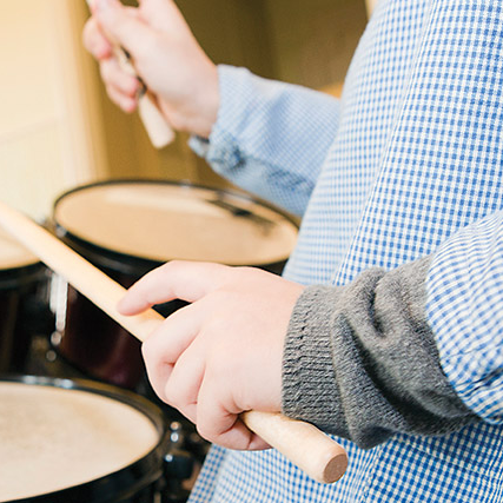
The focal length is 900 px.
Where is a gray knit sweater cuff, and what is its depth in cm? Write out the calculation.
Position in the image: (369, 359)
Edges: (312, 286), (423, 432)
Apparent size = √((423 − 312)² + (432 − 286)²) = 183 px
Real size ≈ 9.3 cm
Distance from the camera = focal length × real size / apparent size = 900 × 9.3 / 183 = 45.7 cm
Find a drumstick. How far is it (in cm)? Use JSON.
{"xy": [145, 323], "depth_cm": 55.7}
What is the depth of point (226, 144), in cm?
84.5
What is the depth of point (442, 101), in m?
0.523
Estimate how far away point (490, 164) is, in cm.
51.2
